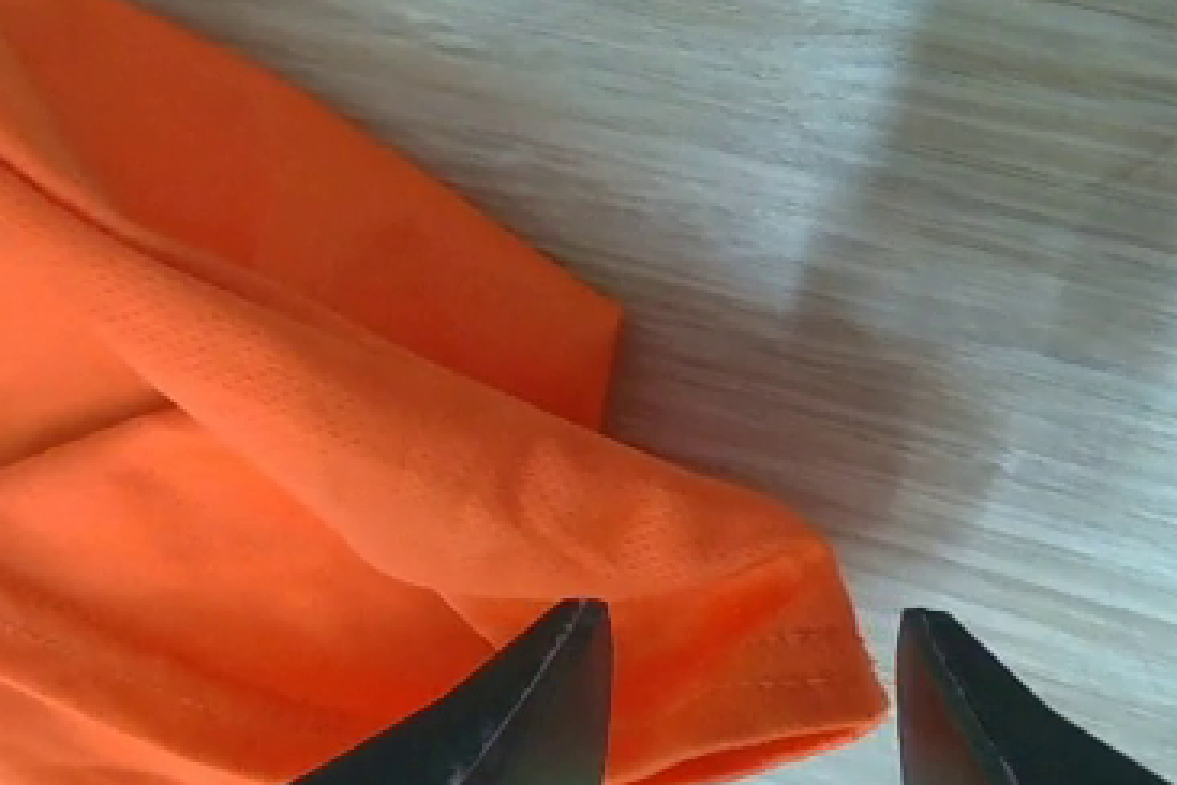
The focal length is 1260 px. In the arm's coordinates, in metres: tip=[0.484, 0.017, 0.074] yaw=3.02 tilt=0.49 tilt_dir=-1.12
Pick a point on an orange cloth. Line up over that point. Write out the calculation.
Orange cloth: at (168, 445)
Spot straight below the gripper: (810, 514)
Gap right in the image ≈ -0.124 m
Gap up in the image ≈ -0.014 m (measured parallel to the ground, though from here the point appears above the landing spot)
Image right, in the arm's axes = (cos(yaw), sin(yaw)) = (cos(3.02), sin(3.02)) = (-0.993, 0.121)
Image up, in the arm's axes = (-sin(yaw), cos(yaw)) = (-0.121, -0.993)
Move = gap right × image right + gap up × image up = -0.124 × (-0.993, 0.121) + (-0.014) × (-0.121, -0.993) = (0.125, -0.001) m
New position = tip + move = (0.484, 0.017) + (0.125, -0.001) = (0.609, 0.016) m
Length of the move = √(0.125² + (-0.001)²) = 0.125 m
Lined up before the move (within 0.02 m)? 0.125 ≥ 0.02, so no
